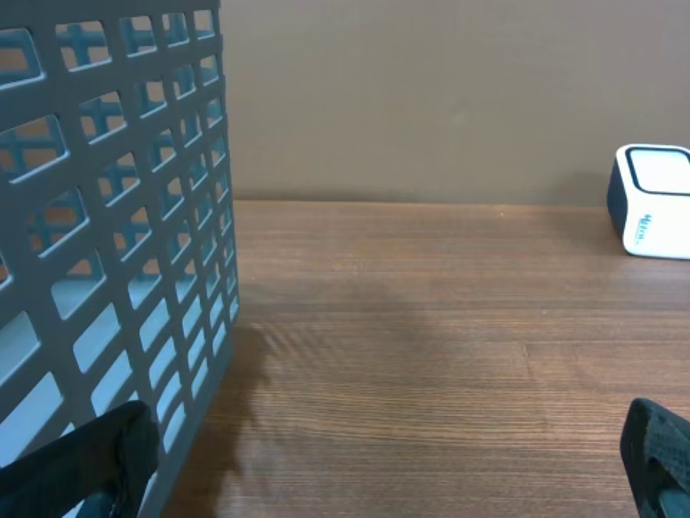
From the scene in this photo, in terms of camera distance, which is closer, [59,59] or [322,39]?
[59,59]

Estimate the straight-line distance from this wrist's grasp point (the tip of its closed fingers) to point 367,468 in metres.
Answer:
0.21

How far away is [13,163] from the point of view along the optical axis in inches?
14.77

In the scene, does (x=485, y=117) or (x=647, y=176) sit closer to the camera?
(x=647, y=176)

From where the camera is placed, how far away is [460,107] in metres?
0.57

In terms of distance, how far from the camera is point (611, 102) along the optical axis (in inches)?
21.07

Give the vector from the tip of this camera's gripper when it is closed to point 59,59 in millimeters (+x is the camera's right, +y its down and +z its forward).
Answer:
(-92, -92, 50)

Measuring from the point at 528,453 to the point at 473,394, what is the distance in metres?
0.06

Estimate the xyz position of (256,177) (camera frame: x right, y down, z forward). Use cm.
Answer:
(-12.0, -11.2, 65.9)

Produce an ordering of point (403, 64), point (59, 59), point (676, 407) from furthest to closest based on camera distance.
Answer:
point (403, 64) → point (676, 407) → point (59, 59)

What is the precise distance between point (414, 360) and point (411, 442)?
76 millimetres

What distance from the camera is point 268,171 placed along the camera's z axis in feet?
2.14

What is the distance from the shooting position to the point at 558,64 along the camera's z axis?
525 mm

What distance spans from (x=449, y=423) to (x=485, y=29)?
17.36 inches

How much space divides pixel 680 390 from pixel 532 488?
0.15m

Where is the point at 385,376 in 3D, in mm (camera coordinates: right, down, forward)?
(31, 88, 348)

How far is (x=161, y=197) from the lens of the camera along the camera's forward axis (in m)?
0.22

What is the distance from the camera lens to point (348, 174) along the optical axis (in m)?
0.64

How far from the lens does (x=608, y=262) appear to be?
1.517 ft

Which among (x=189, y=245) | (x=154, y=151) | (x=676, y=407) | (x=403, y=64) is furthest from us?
(x=403, y=64)

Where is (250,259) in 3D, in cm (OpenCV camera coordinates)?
(-10.0, 0.1, 51.5)

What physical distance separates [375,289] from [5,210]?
0.34 meters

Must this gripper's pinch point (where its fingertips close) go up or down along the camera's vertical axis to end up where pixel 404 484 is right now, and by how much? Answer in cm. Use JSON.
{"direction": "down", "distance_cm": 9.8}

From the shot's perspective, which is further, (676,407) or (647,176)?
(647,176)

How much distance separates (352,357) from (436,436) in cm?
9.6

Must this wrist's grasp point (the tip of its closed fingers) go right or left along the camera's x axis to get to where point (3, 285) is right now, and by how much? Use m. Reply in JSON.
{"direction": "left", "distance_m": 0.098}

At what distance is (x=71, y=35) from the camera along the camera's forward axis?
0.33 meters
